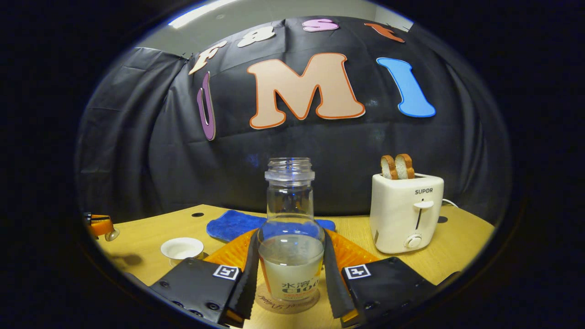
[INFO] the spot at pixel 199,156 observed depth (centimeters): 58
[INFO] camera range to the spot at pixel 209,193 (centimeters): 61
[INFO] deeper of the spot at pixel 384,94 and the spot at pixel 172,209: spot at pixel 172,209
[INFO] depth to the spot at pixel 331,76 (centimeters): 37
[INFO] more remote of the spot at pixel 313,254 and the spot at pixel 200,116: spot at pixel 200,116
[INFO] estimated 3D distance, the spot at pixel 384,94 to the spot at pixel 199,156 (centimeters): 79
